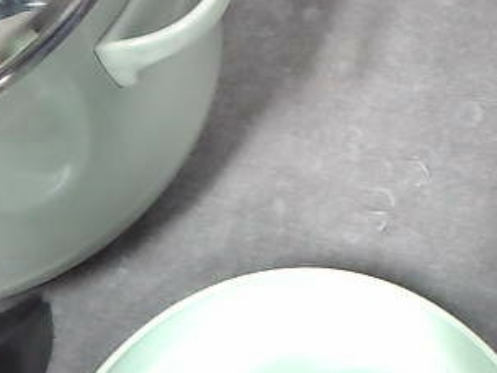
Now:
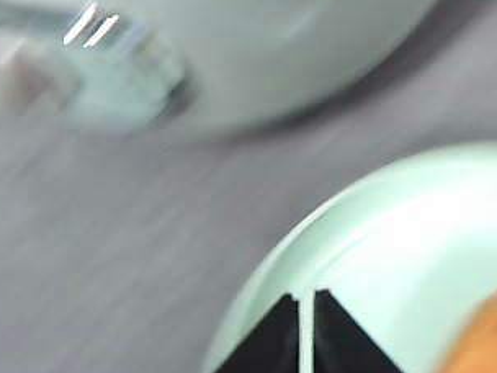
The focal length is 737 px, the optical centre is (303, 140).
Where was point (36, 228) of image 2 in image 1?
out of view
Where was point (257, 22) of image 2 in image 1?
[9, 189]
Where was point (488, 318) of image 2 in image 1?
out of view
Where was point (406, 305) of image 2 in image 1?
out of view
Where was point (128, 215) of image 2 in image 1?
out of view
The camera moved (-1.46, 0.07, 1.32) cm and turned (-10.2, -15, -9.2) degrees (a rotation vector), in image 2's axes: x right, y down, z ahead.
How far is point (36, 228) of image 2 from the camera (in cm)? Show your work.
In image 1: out of view, so can't triangulate
Depth by eye ≈ 37.8 cm
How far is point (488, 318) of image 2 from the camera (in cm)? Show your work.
In image 1: out of view, so can't triangulate
Depth by eye ≈ 25.3 cm
